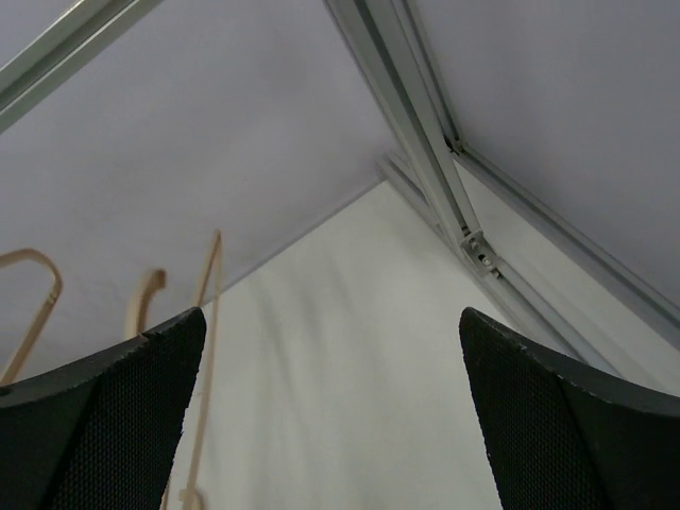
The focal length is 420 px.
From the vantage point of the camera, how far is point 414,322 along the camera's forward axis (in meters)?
0.60

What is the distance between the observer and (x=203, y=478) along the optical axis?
617mm

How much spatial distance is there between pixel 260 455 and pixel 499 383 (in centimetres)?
56.3

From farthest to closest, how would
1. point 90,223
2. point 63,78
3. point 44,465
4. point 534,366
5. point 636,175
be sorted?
point 90,223
point 636,175
point 63,78
point 534,366
point 44,465

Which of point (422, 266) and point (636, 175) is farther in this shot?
point (422, 266)

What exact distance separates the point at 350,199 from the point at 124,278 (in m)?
0.47

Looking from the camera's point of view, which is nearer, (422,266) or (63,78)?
(63,78)

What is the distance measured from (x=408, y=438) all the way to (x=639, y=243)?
355mm

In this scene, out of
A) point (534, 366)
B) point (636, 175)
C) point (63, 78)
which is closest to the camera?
point (534, 366)

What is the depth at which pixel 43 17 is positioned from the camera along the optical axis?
53.0 cm

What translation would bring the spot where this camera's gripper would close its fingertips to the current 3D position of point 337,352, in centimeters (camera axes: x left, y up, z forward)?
(0.0, -12.2, 48.4)

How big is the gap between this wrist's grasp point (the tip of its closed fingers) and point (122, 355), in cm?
7.0

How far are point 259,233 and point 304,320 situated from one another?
0.739 ft

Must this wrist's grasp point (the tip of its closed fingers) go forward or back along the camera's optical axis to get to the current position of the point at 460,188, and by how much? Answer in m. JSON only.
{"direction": "forward", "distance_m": 0.341}

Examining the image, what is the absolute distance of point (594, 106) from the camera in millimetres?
406

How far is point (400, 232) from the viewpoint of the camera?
716mm

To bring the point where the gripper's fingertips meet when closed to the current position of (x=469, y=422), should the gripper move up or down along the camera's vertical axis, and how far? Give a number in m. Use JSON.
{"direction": "down", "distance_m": 0.171}

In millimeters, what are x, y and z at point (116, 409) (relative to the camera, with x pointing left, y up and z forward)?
(48, -33, 89)

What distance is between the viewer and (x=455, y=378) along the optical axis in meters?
0.52

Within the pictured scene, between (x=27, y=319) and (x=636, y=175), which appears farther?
(x=27, y=319)

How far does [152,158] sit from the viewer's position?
2.229ft

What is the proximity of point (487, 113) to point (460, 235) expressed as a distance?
0.770 ft

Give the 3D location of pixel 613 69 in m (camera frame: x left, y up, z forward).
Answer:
(-0.236, 0.162, 0.354)

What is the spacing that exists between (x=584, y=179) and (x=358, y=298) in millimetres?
356

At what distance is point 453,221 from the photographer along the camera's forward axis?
20.48 inches

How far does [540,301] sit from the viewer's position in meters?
0.49

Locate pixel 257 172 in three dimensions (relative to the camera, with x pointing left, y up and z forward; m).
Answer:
(0.149, 0.155, 0.754)
